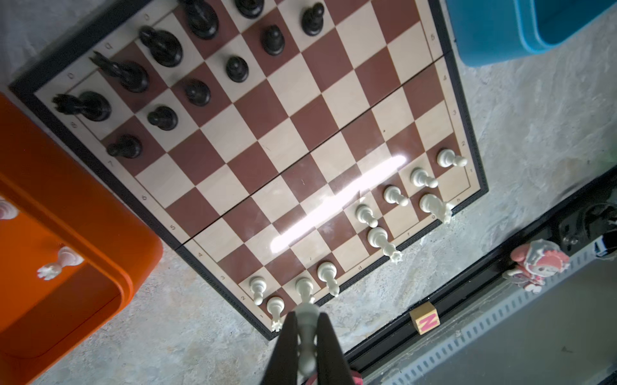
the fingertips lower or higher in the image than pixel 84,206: Lower.
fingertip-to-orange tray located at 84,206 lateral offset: Left 15.3 cm.
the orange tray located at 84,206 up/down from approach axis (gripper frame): Up 1.4 cm.
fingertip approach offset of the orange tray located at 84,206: 7.4 cm.
